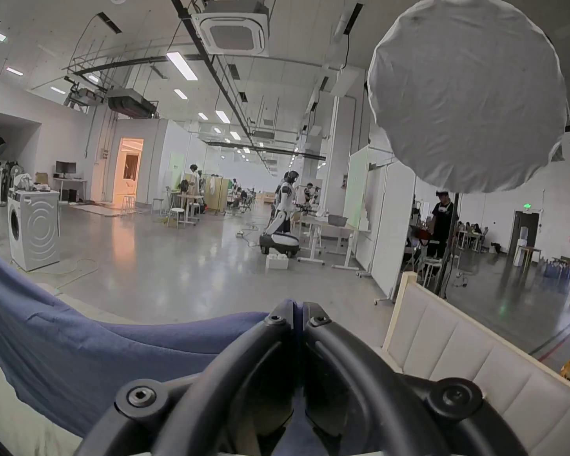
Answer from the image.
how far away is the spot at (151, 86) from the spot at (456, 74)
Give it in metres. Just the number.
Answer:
7.83
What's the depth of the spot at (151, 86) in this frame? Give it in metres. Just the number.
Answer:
5.24
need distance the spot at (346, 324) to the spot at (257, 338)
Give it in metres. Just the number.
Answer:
2.12
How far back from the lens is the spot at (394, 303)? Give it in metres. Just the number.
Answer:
2.40
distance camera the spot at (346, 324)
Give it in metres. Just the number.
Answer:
1.92
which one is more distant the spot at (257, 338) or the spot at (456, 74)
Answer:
spot at (456, 74)
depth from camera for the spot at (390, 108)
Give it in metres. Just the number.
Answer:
0.71
